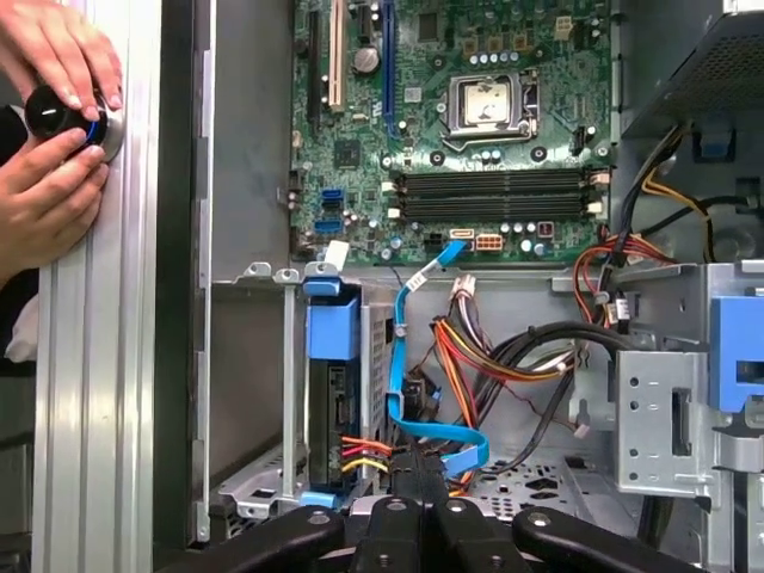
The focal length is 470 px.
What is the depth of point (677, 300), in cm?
22.6
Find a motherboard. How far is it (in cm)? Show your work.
Location: (451, 118)
Opposite edges: (293, 133), (610, 133)
Apparent span = 610 - 293 = 317 px
Real span ~ 24.4 cm
Distance = focal length * real span / apparent span = 470 * 24.4 / 317 = 36.2 cm
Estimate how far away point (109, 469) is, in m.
0.441
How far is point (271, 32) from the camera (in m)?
0.362
